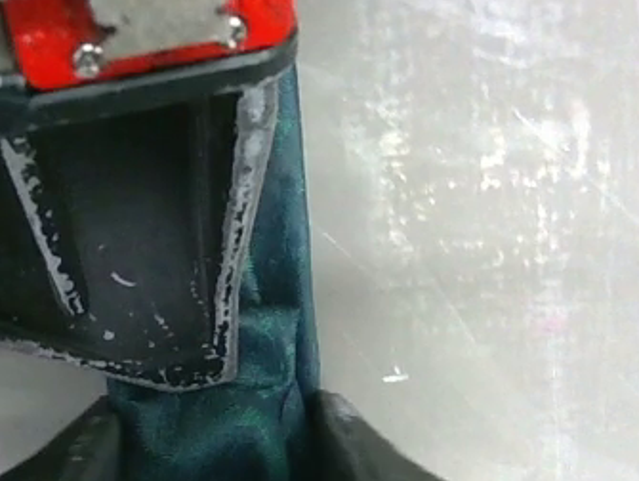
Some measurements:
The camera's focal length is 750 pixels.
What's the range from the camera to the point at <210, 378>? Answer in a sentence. The estimated depth of the point at <210, 378> from the camera is 12.6 cm.
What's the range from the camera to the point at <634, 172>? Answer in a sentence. The estimated depth of the point at <634, 172> from the camera is 14.7 cm.
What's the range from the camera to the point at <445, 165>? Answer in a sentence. The estimated depth of the point at <445, 165> from the camera is 14.5 cm.
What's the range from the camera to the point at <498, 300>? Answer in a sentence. The estimated depth of the point at <498, 300> from the camera is 14.9 cm.
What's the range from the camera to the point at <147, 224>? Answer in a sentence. The estimated depth of the point at <147, 224> from the camera is 9.6 cm.
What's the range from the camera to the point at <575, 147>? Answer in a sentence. The estimated depth of the point at <575, 147> from the camera is 14.6 cm.
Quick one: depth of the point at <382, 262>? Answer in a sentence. Relative to the camera, the point at <382, 262> sits at a depth of 14.7 cm.
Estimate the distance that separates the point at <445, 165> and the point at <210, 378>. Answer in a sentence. The point at <445, 165> and the point at <210, 378> sit about 5.9 cm from each other.
